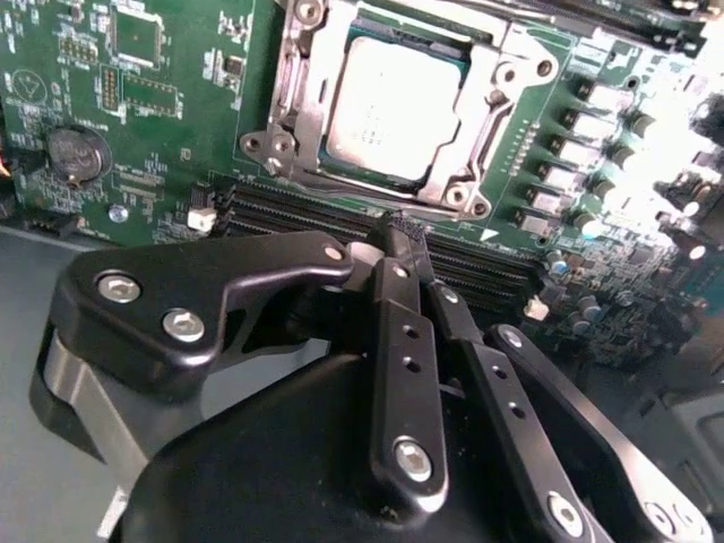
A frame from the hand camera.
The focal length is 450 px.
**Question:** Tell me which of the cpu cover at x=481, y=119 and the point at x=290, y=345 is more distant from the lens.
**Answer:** the cpu cover at x=481, y=119

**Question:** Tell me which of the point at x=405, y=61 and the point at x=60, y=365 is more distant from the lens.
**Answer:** the point at x=405, y=61

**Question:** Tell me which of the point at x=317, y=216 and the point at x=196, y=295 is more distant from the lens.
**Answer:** the point at x=317, y=216

